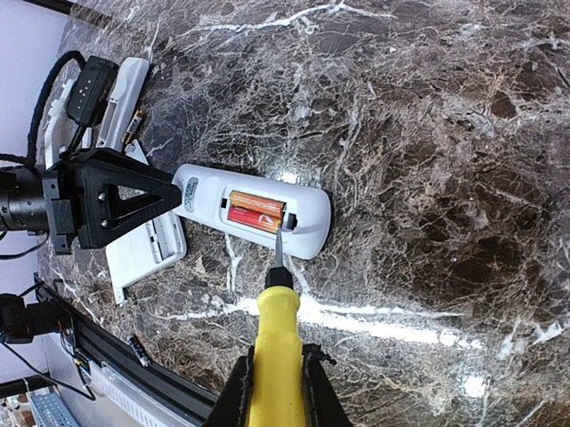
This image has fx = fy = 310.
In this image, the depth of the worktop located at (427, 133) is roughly 16.1cm.
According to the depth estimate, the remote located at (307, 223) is 18.2cm from the camera.
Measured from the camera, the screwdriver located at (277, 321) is 11.0cm away.
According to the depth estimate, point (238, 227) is 20.9cm from the camera.
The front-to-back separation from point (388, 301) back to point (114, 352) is 17.7cm.
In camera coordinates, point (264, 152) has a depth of 22.1cm.
